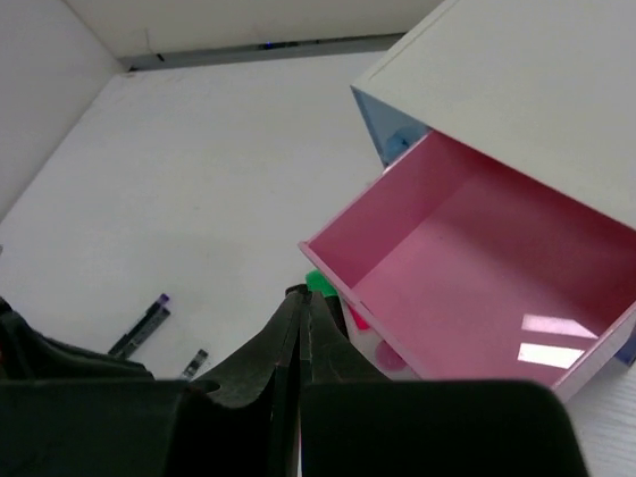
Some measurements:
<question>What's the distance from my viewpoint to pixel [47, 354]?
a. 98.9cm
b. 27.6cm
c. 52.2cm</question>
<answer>b</answer>
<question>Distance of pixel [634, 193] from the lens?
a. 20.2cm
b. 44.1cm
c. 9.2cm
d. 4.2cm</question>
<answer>a</answer>
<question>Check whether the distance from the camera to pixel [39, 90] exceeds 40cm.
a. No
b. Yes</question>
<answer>b</answer>
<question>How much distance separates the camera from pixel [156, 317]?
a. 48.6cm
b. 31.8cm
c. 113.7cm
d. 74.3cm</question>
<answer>a</answer>
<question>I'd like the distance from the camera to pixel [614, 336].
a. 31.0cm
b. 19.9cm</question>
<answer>b</answer>
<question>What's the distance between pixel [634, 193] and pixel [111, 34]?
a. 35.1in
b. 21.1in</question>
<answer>a</answer>
